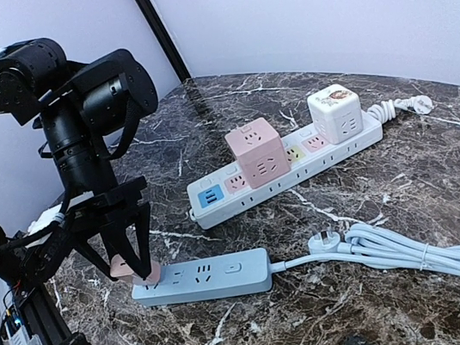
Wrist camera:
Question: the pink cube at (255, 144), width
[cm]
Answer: approximately 5.8 centimeters

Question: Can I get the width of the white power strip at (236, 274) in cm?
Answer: approximately 4.7 centimeters

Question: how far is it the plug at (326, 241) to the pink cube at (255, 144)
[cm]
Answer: approximately 13.9 centimeters

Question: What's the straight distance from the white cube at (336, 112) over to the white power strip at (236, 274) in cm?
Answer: approximately 23.1 centimeters

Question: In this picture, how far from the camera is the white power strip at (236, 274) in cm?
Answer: approximately 31.0 centimeters

